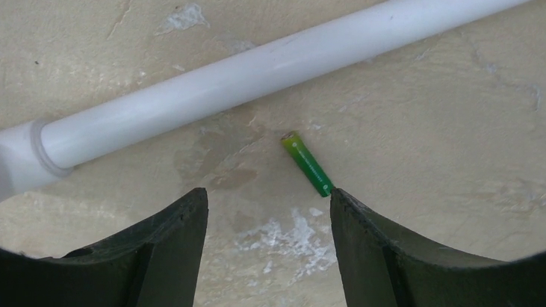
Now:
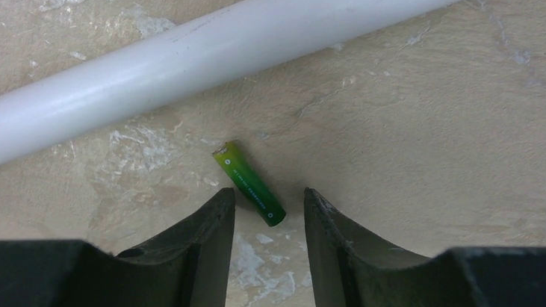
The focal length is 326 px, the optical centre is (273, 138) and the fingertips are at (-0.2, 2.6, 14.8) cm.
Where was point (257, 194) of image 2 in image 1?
[315, 170]
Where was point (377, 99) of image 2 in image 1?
[397, 98]
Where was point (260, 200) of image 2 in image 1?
[318, 174]
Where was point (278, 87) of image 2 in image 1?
[328, 90]
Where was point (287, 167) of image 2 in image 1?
[334, 151]
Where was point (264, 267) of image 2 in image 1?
[315, 237]
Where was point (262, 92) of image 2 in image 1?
[316, 94]
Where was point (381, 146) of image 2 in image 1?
[402, 132]
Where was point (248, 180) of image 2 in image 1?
[309, 159]
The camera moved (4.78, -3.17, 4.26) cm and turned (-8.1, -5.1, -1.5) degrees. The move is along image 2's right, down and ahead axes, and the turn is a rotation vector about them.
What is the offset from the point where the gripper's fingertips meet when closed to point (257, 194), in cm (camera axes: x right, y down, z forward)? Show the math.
In image 1: (315, 170)
Lens distortion: small
Corrected for the turn = (315, 170) rotated by (8.1, 5.1, 1.5) degrees = (344, 125)
Disparity in x = 344 − 257 = 87 px
Pixels from centre = 344 − 273 = 71 px
Depth = (focal length × move right − pixels from centre × move ahead) / disparity = (326 × 4.78 − 71 × 4.26) / 87 = (1558.28 − 302.46) / 87 = 1255.82 / 87 = 14.4 cm
Right of the camera = (x − centre x) × depth / focal length = (257 − 273) × 14.4 / 326 = -0.7 cm
Down from the camera = (y − centre y) × depth / focal length = (194 − 138) × 14.4 / 326 = 2.5 cm
Offset = (right, down, depth) − fingertips = (-0.7, 2.5, 14.4) − (-0.2, 2.6, 14.8) = (-0.5, -0.1, -0.4) cm
Is that point where the fingertips would close? yes
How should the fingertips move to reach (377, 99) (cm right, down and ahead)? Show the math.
In image 1: (397, 98)
Lens distortion: small
Corrected for the turn = (397, 98) rotated by (8.1, 5.1, 1.5) degrees = (437, 51)
Disparity in x = 437 − 377 = 60 px
Pixels from centre = 437 − 273 = 164 px
Depth = (focal length × move right − pixels from centre × move ahead) / disparity = (326 × 4.78 − 164 × 4.26) / 60 = (1558.28 − 698.64) / 60 = 859.64 / 60 = 14.3 cm
Right of the camera = (x − centre x) × depth / focal length = (377 − 273) × 14.3 / 326 = 4.6 cm
Down from the camera = (y − centre y) × depth / focal length = (99 − 138) × 14.3 / 326 = -1.7 cm
Offset = (right, down, depth) − fingertips = (4.6, -1.7, 14.3) − (-0.2, 2.6, 14.8) = (4.8, -4.3, -0.5) cm
Is that point where the fingertips would close? no
